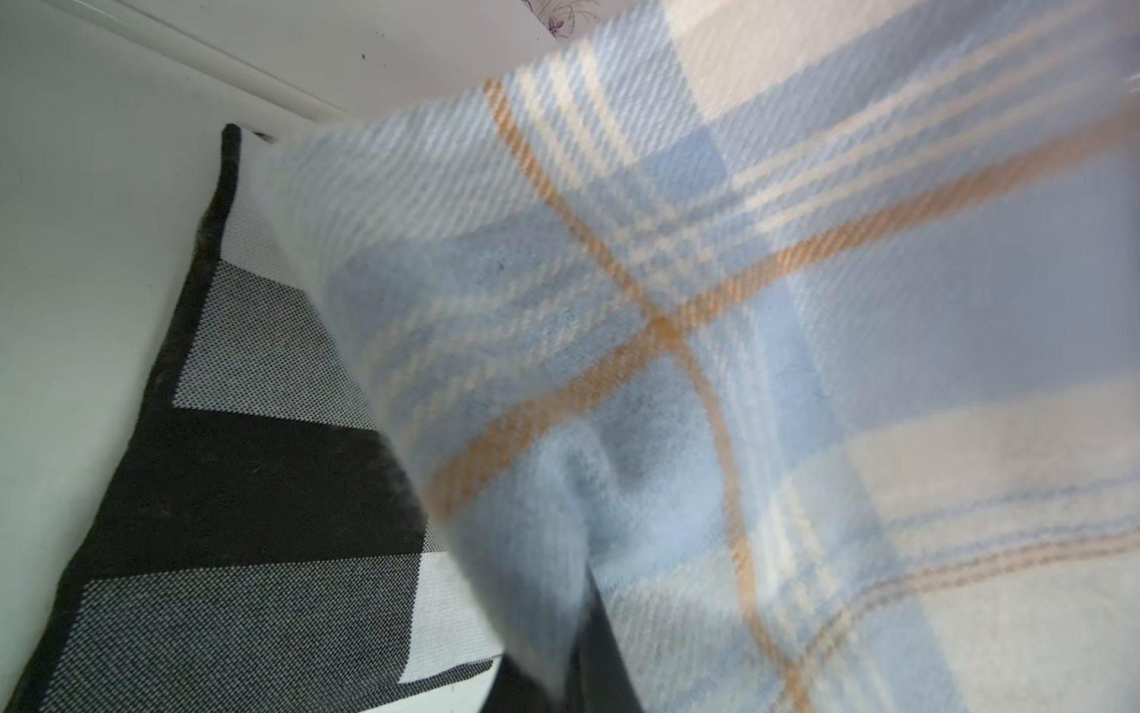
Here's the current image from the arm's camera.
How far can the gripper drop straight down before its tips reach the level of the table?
about 21.8 cm
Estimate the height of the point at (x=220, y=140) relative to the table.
about 0.0 cm
